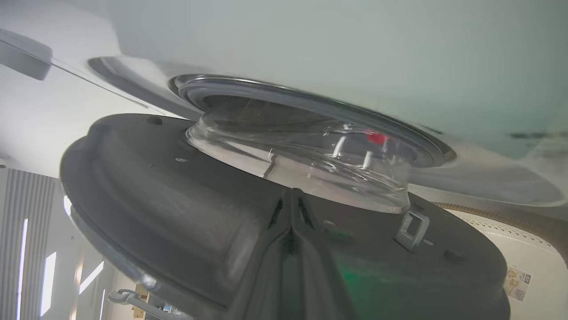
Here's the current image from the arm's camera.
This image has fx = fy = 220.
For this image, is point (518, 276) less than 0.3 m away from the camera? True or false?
false
